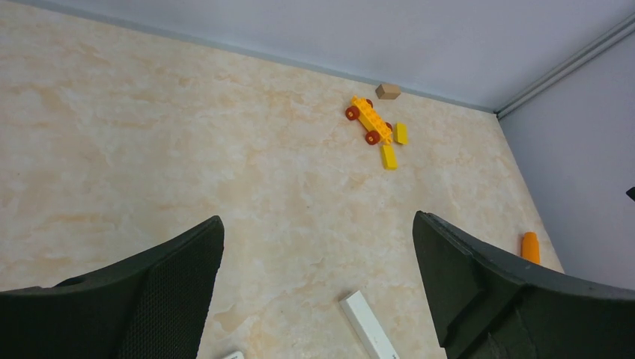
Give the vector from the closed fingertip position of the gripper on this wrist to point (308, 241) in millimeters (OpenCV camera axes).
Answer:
(-23, 77, 352)

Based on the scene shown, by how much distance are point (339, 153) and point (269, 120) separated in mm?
142

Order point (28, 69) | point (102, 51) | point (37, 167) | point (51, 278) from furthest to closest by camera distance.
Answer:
point (102, 51)
point (28, 69)
point (37, 167)
point (51, 278)

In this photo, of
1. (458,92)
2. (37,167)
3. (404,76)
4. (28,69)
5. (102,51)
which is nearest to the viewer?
(37,167)

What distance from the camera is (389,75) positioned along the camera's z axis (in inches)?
30.27

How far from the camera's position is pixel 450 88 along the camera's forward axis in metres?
0.855

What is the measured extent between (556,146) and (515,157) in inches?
4.45

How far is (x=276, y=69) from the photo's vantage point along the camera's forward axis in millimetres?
632

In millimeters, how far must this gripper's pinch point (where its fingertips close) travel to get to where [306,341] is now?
351

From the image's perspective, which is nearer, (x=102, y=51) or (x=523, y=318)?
(x=523, y=318)

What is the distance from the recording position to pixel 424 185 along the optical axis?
0.674 m

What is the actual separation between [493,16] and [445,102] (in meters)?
0.241

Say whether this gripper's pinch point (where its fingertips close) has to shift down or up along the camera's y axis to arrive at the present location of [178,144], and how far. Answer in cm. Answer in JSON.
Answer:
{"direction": "up", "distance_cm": 7.1}

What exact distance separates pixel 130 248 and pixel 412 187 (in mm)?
497

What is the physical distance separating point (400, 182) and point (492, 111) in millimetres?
529

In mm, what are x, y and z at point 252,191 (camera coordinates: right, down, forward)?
(-107, 19, 496)

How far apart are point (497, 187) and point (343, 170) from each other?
0.440 metres

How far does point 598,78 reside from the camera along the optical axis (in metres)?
0.778

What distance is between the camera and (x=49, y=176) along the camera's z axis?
1.268 feet

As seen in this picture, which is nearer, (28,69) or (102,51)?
(28,69)

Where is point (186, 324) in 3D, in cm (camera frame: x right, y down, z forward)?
(-4.4, 4.7, 10.4)

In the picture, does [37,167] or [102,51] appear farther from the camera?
[102,51]

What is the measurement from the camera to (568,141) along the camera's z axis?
827 millimetres

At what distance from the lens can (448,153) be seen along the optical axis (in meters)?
0.759

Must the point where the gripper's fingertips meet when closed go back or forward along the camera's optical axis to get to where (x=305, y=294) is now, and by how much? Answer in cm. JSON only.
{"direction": "forward", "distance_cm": 31.4}

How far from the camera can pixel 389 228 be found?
58.4cm

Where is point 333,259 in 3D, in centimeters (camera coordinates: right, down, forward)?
(1.7, 12.6, 50.7)
